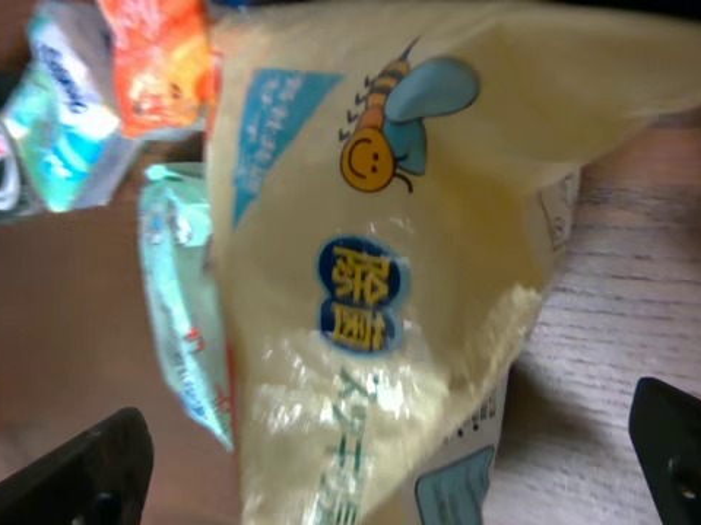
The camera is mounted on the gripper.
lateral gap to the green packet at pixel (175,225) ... left by 6.3 centimeters
